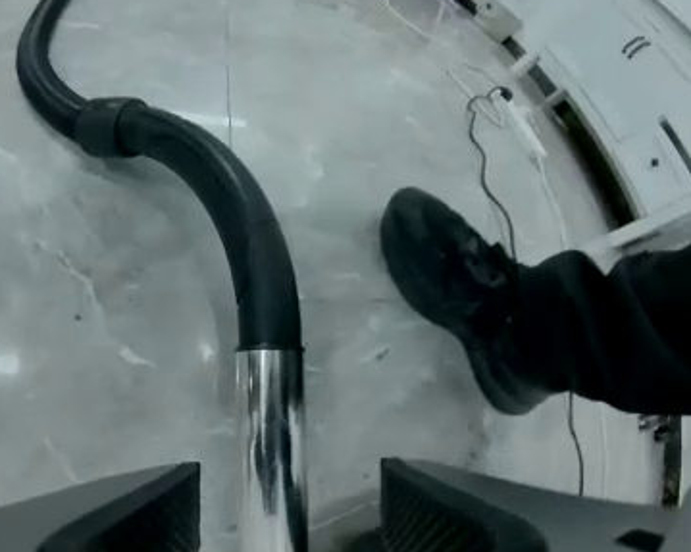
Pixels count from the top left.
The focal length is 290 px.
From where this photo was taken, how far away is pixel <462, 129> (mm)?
approximately 531mm

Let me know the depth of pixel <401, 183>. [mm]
approximately 350mm

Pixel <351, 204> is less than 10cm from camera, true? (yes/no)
no

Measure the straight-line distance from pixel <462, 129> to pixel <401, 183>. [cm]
approximately 29.0cm

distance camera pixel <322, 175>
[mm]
approximately 290mm

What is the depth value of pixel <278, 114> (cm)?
approximately 30.0cm

